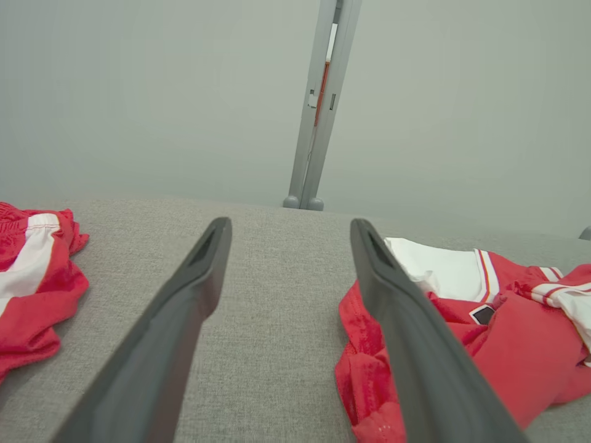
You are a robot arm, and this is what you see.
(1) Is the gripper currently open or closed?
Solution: The gripper is open.
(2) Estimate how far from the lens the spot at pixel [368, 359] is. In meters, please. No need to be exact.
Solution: ~0.18 meters
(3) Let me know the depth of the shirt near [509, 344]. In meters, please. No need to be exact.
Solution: ~0.20 meters
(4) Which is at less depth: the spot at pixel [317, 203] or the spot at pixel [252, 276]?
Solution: the spot at pixel [252, 276]
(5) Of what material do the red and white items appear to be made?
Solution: Woven fabric
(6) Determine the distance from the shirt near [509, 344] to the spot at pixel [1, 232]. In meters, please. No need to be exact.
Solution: ~0.39 meters
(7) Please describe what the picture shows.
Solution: Two gripper fingers extend over a grey surface with crumpled red and white cloth on the left and right, while a pale wall and a metallic upright stand in the background.
